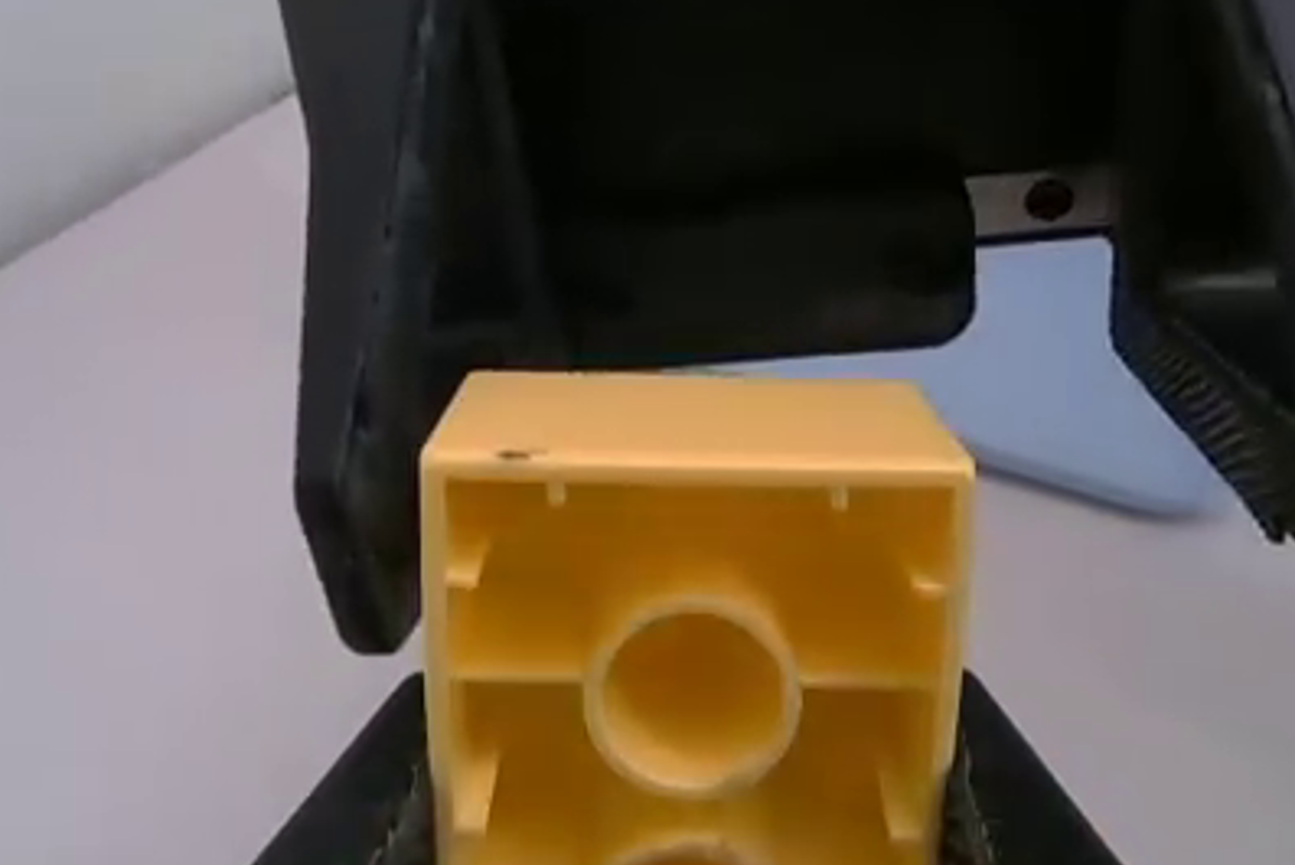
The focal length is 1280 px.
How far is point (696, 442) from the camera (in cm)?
7.6
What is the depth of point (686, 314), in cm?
15.6
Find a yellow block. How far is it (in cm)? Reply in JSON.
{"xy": [699, 582], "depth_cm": 7.4}
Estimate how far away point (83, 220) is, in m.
0.597
